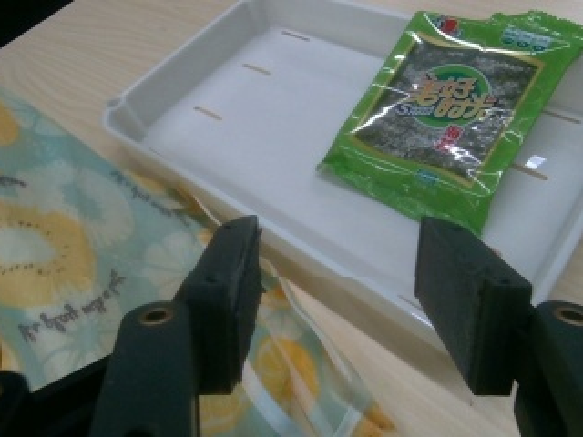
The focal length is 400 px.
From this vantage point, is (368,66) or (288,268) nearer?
(288,268)

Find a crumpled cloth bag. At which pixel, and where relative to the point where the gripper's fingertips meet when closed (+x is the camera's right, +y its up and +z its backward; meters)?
(17, 237), offset (-0.104, 0.002, -0.023)

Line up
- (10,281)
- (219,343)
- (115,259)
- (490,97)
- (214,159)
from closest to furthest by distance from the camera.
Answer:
1. (219,343)
2. (10,281)
3. (115,259)
4. (490,97)
5. (214,159)

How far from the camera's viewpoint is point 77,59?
436 millimetres

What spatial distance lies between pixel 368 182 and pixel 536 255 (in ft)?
0.342

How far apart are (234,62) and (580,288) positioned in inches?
12.61

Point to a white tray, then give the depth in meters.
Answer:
(217, 128), 0.324 meters

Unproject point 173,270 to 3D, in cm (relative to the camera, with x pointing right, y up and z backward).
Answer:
(-5.2, -2.3, -17.7)

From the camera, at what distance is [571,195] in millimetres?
229

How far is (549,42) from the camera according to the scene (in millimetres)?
237

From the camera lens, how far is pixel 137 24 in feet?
1.485

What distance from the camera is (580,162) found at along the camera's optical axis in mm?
240

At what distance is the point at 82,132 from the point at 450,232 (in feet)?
1.192

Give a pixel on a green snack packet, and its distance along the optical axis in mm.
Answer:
[461,104], 246 mm

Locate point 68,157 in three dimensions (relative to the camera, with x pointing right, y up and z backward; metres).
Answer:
(-0.100, 0.027, -0.178)

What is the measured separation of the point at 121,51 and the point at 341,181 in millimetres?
308

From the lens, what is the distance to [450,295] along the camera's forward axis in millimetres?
82

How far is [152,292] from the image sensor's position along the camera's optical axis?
165 millimetres

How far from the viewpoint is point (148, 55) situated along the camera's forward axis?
1.350 ft

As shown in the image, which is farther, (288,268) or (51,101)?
(51,101)
